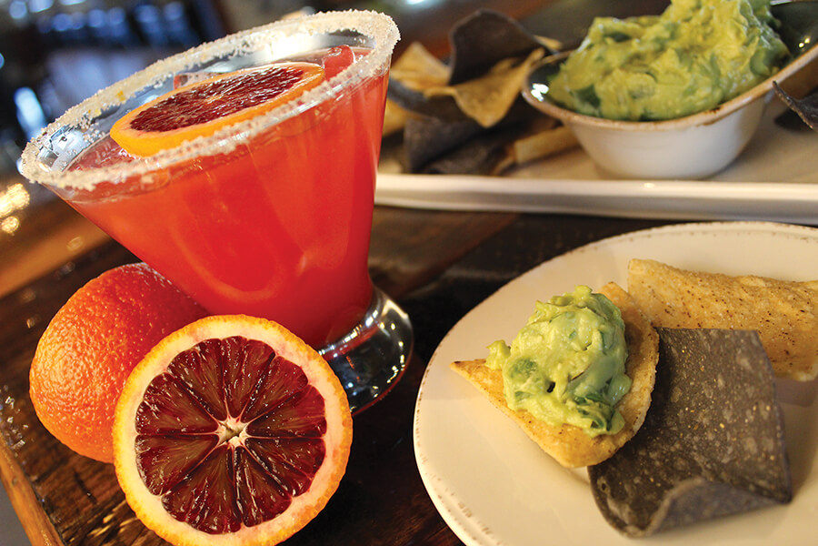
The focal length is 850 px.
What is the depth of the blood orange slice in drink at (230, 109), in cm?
27.0
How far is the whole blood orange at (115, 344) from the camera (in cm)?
28.6
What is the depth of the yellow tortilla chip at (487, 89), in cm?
42.1
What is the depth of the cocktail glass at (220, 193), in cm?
28.2
